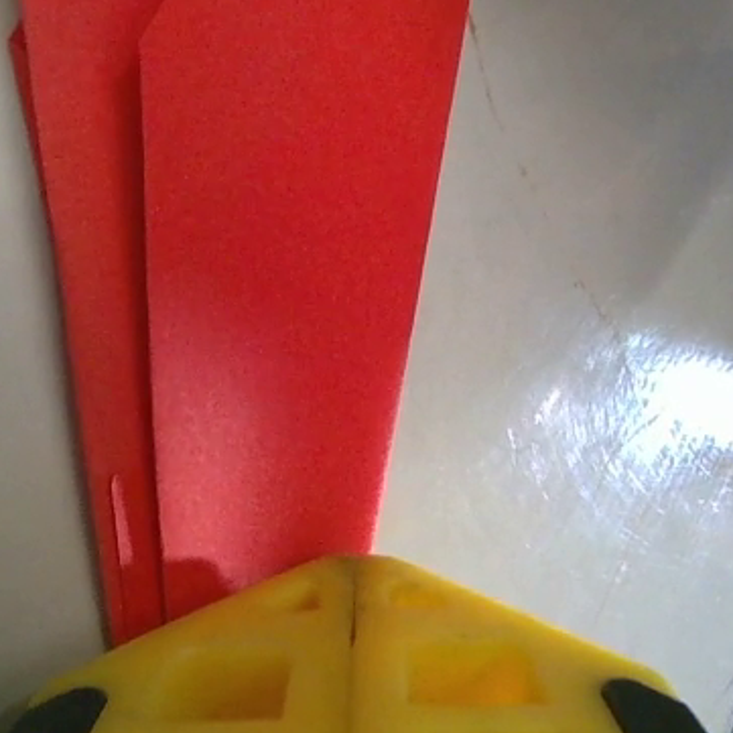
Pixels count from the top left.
Q: fingertip offset to the red paper located at [301, 49] in gripper frame, in cm? Tell me briefly.
That's 0.6 cm left, 6.0 cm up and 1.7 cm forward.
